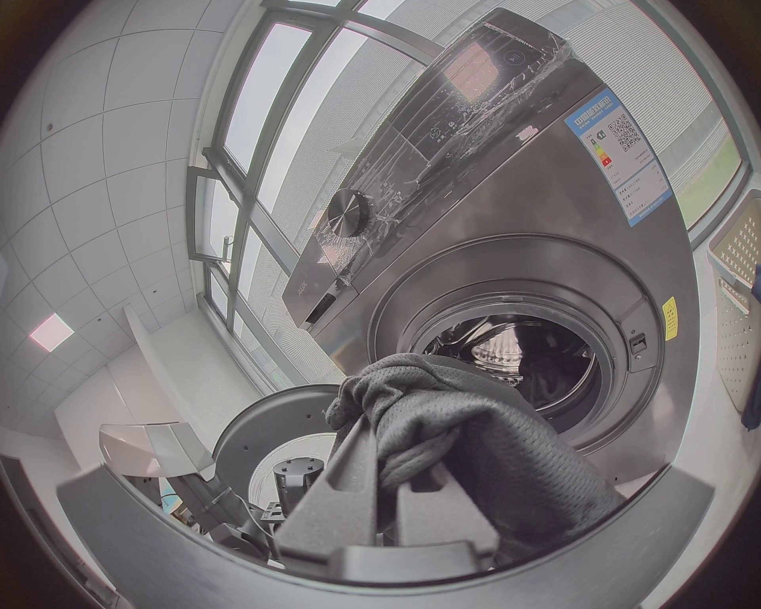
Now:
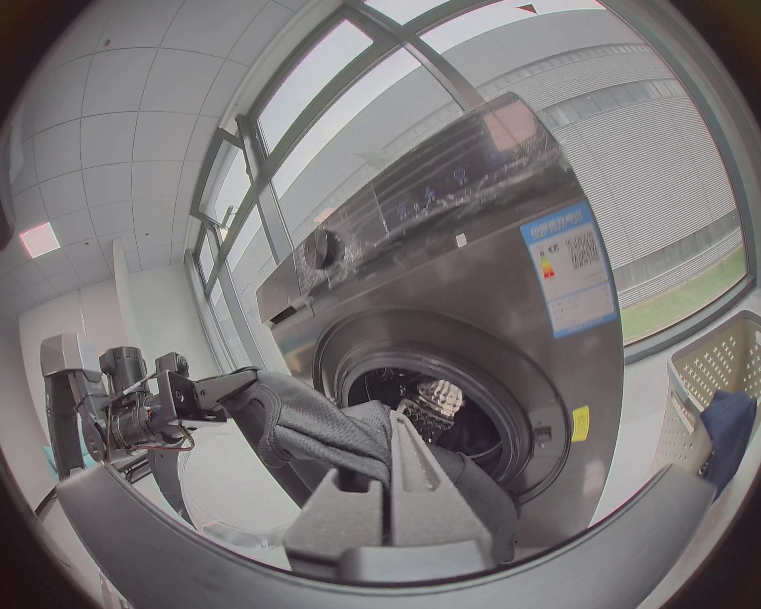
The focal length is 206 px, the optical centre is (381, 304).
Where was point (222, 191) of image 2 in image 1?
[213, 226]
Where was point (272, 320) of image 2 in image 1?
[309, 320]
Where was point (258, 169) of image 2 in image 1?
[240, 191]
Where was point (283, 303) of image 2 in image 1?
[317, 295]
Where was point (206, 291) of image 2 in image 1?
[228, 326]
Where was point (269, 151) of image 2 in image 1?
[245, 171]
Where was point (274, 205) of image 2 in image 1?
[268, 221]
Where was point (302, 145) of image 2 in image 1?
[276, 153]
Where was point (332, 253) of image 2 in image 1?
[365, 213]
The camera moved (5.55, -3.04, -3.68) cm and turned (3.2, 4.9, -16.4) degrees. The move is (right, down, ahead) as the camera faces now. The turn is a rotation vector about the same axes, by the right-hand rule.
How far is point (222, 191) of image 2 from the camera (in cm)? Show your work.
In image 1: (213, 226)
Lens distortion: too large to triangulate
Depth by eye ≈ 197.1 cm
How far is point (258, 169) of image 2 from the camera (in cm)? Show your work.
In image 1: (240, 191)
Lens distortion: too large to triangulate
Depth by eye ≈ 141.4 cm
